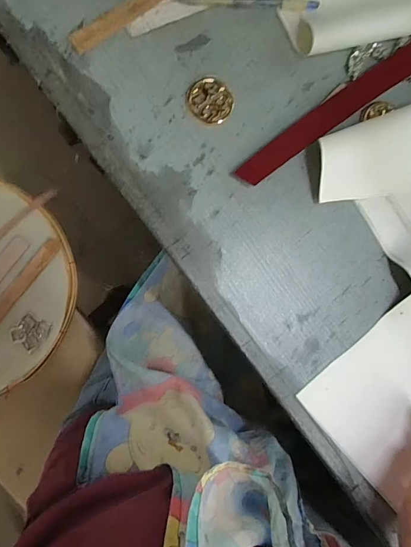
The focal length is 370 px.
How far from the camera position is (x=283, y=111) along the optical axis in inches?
14.94

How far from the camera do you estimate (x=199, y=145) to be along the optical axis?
36.7 centimetres

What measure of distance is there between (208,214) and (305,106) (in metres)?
0.15

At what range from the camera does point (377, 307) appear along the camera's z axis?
383 mm

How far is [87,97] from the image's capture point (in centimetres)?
35.6

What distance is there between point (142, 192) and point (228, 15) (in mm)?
202

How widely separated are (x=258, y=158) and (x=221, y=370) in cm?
41.7

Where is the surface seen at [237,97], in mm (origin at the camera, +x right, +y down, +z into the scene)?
(32, -180, 376)

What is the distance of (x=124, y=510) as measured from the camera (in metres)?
0.27

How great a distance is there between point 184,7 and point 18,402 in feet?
1.85

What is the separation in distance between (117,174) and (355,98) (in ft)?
0.84

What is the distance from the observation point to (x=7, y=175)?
1010 millimetres

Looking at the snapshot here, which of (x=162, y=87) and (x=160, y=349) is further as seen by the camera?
(x=160, y=349)

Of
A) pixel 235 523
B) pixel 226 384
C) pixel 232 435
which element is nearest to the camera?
pixel 235 523

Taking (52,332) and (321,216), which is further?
(52,332)

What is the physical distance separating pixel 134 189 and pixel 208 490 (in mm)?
267

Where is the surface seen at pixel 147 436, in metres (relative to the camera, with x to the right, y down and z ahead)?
(-0.060, 0.171, 0.382)

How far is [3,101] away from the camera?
994 millimetres

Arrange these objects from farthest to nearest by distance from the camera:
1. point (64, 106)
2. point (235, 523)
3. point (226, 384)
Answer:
point (226, 384) > point (64, 106) > point (235, 523)

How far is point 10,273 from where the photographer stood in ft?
1.80

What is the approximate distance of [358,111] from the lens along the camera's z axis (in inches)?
14.99

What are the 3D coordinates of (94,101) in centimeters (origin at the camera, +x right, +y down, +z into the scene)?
(-10.7, -16.6, 35.7)

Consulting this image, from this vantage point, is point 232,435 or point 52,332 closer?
point 232,435
